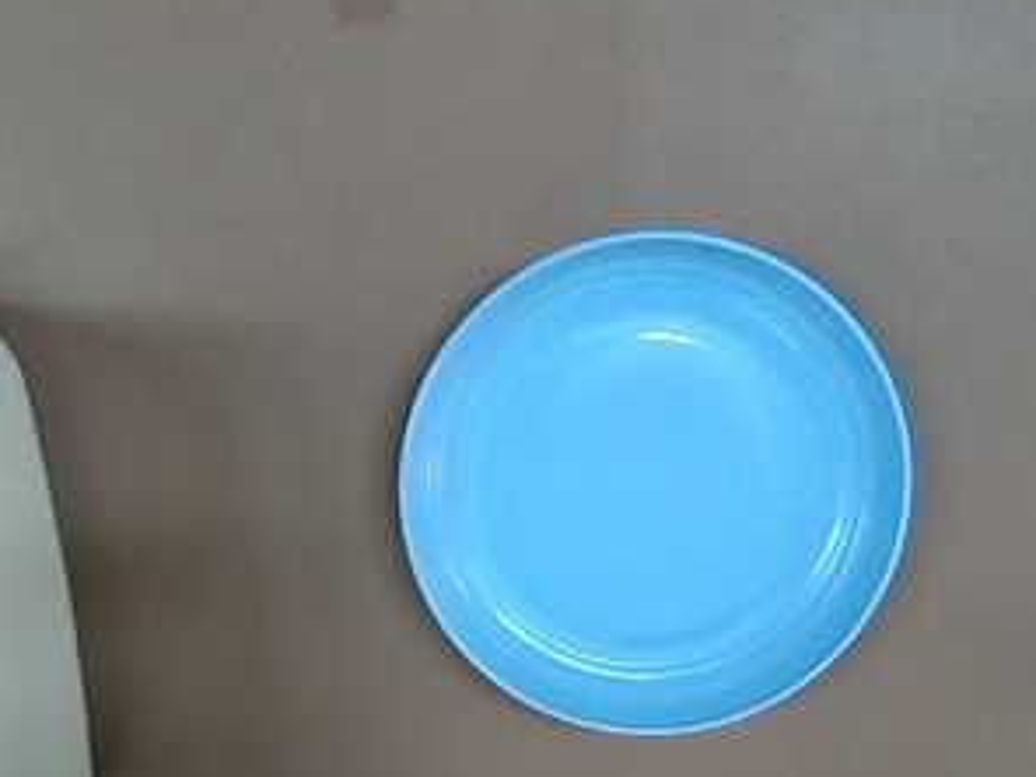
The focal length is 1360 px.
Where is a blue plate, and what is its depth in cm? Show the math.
Position in the image: (656, 449)
Opposite edges: (400, 483), (908, 483)
Apparent size = 908 - 400 = 508 px
Real size ≈ 19.8 cm
Depth = focal length * real size / apparent size = 1360 * 19.8 / 508 = 53.0 cm
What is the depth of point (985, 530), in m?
0.551
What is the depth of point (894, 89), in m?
0.520
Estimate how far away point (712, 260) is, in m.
0.517
